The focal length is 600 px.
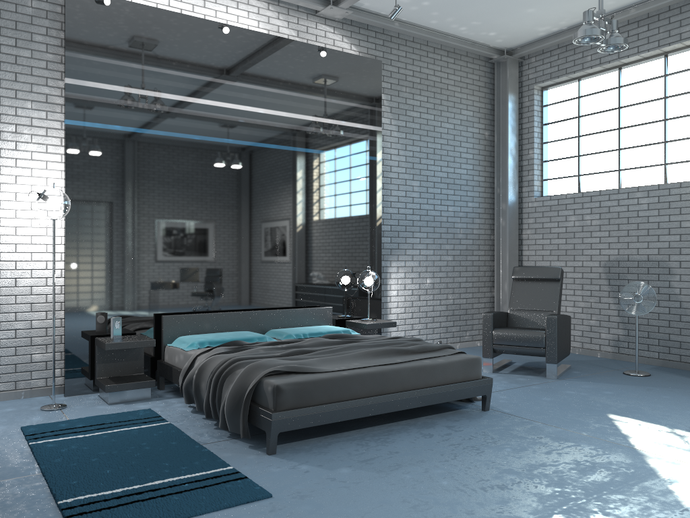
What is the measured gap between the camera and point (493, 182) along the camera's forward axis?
8276mm

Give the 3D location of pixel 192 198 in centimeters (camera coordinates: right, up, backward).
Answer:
(-146, 58, -571)

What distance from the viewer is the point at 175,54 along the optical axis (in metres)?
5.62

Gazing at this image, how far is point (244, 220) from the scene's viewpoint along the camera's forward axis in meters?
6.02

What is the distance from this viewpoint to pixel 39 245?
201 inches

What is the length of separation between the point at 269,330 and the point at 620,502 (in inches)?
145

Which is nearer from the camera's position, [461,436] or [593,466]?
[593,466]

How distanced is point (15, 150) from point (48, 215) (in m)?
0.82

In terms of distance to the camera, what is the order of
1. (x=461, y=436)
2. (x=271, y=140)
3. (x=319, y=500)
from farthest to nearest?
(x=271, y=140)
(x=461, y=436)
(x=319, y=500)

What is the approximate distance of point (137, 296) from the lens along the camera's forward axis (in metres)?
5.43

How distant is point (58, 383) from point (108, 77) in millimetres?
2711

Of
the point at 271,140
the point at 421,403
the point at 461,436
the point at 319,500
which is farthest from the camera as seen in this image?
the point at 271,140

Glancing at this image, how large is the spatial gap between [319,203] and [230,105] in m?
1.38

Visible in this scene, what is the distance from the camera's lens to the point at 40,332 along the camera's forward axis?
5118mm

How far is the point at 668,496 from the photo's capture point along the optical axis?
2965 mm

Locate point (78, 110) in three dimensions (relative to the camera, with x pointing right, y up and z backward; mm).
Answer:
(-2295, 1279, -5145)

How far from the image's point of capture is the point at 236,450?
368 cm

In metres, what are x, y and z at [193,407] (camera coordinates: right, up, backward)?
(-1.20, -1.18, -4.73)

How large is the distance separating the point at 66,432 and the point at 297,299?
9.22 ft

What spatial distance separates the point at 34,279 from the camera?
509 centimetres

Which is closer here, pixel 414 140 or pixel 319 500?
pixel 319 500

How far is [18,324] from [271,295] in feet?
7.55

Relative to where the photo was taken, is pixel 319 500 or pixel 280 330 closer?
pixel 319 500
